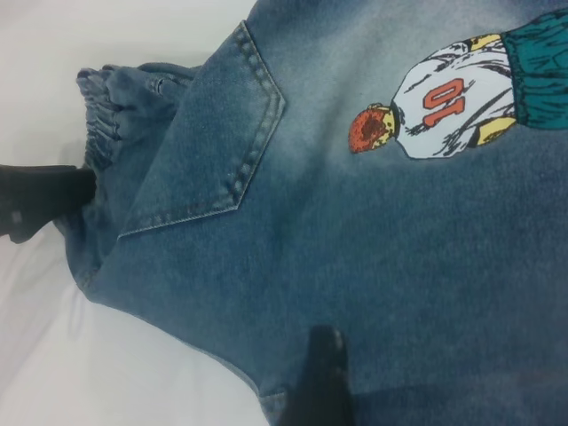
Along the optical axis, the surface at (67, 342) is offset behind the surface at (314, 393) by 34.5 centimeters.
